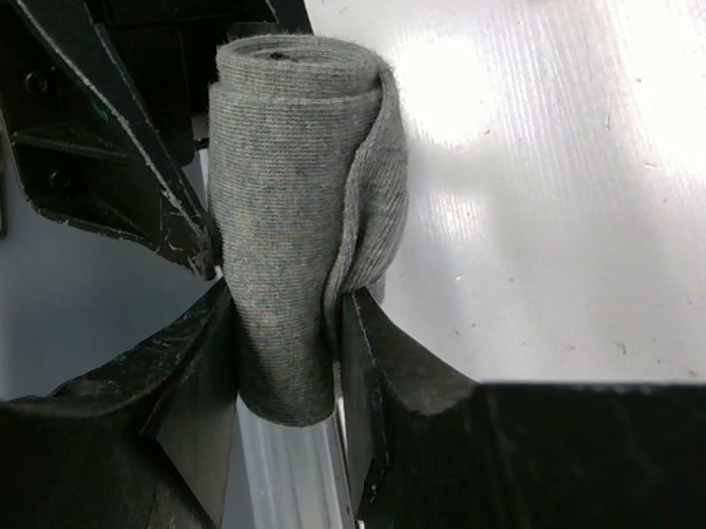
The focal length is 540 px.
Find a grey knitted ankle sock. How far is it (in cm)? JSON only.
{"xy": [306, 131], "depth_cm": 11.3}
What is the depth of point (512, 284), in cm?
38.3
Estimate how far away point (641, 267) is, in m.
0.343
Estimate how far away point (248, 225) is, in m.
0.120
